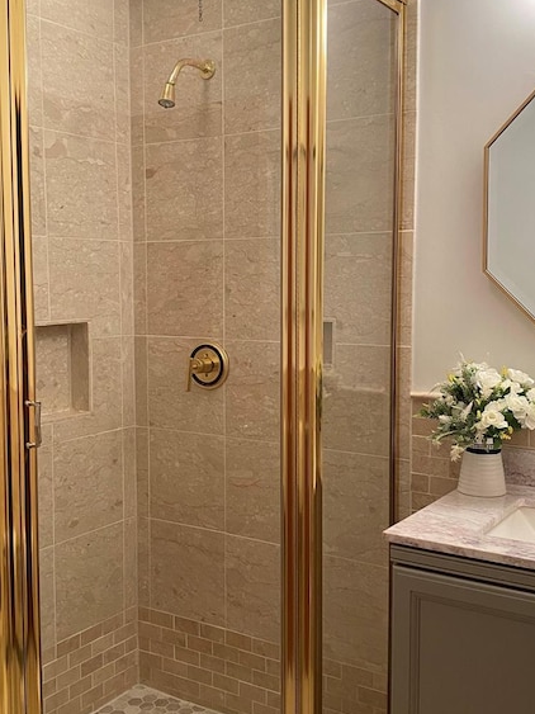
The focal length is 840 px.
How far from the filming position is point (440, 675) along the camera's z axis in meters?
1.80

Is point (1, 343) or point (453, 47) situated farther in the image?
point (453, 47)

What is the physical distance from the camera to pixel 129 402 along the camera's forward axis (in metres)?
2.04

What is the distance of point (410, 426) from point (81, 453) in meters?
0.91

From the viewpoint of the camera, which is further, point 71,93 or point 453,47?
point 453,47

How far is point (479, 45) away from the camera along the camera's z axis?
2.19 meters

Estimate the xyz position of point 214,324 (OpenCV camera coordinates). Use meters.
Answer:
(-0.12, -0.08, 1.98)

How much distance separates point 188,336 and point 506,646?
0.96 m

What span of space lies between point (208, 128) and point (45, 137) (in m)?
0.37

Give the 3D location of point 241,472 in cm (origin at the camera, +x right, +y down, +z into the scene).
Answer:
(-6, 28, 201)

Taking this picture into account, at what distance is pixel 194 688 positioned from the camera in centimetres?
216

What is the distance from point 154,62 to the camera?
1.94 meters

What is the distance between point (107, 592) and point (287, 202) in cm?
101

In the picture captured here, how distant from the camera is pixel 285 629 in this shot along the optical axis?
6.58 ft

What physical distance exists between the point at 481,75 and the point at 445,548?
1.21 meters

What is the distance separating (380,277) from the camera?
7.36 feet

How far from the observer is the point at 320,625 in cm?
202

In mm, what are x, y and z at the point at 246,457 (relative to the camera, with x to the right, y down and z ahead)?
(-50, 238, 2003)

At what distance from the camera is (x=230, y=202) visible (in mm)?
1939

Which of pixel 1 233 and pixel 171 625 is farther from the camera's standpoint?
pixel 171 625

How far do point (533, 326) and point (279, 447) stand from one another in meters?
0.72
